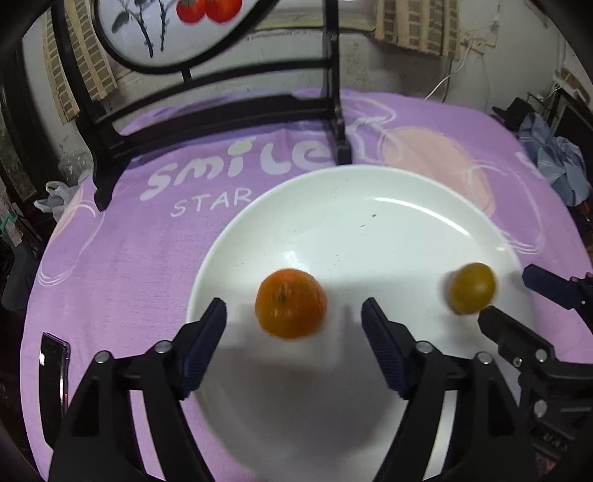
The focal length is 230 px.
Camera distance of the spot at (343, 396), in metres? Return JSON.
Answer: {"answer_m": 0.115}
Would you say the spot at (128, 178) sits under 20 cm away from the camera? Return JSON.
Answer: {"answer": false}
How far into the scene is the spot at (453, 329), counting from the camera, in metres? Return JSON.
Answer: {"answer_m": 0.129}
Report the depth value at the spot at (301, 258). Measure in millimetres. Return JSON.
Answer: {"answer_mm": 172}
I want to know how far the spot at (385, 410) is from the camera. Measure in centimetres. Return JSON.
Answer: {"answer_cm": 10.7}
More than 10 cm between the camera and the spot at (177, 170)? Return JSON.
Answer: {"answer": true}
